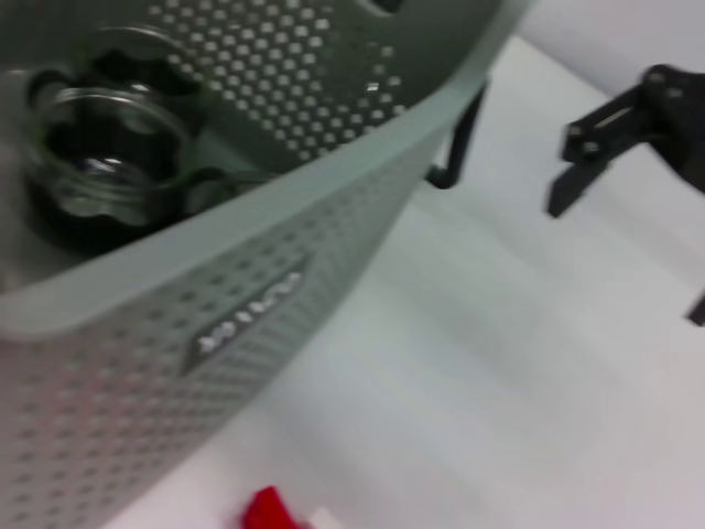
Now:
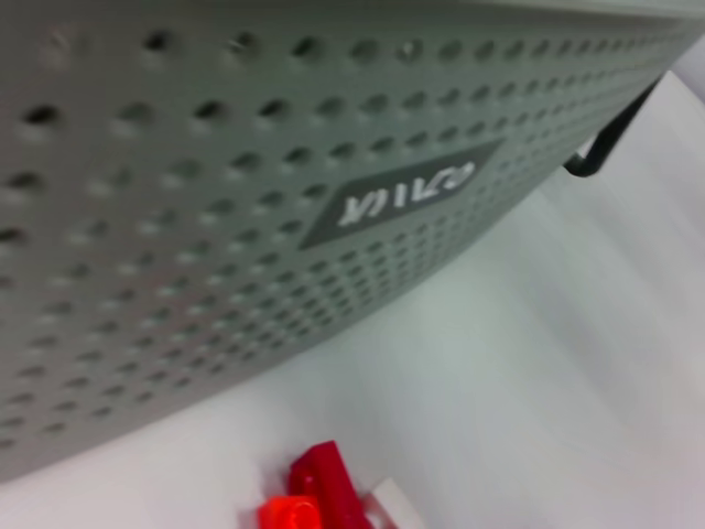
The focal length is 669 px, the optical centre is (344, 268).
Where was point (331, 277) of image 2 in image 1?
[220, 375]
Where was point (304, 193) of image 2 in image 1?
[163, 354]
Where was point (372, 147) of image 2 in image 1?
[200, 309]
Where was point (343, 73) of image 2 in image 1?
[152, 300]
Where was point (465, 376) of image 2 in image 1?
[375, 394]
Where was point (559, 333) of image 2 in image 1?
[452, 331]
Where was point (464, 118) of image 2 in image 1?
[264, 264]
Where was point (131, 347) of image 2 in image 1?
[80, 479]
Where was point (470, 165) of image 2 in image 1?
[294, 274]
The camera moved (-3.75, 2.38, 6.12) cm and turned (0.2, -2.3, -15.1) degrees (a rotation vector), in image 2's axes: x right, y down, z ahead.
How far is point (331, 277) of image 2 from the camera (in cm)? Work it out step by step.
In image 1: (220, 375)
Lens distortion: small
Corrected for the turn = (220, 375) rotated by (-0.2, 2.3, 15.1) degrees = (224, 344)
Shift in x = 224 - 331 = -107 px
Pixels from centre = 224 - 344 = -120 px
Depth = (focal length × move right - pixels from centre × move ahead) / shift = (669 × (-3.75) - (-120) × 6.12) / (-107) = (-2508.75 - (-734.4)) / (-107) = -1774.35 / (-107) = 16.6 cm
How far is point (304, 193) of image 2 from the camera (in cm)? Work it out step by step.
In image 1: (163, 354)
Lens distortion: small
Corrected for the turn = (163, 354) rotated by (-0.2, 2.3, 15.1) degrees = (175, 309)
Shift in x = 175 - 304 = -129 px
Pixels from centre = 175 - 344 = -169 px
Depth = (focal length × move right - pixels from centre × move ahead) / shift = (669 × (-3.75) - (-169) × 6.12) / (-129) = (-2508.75 - (-1034.28)) / (-129) = -1474.47 / (-129) = 11.4 cm
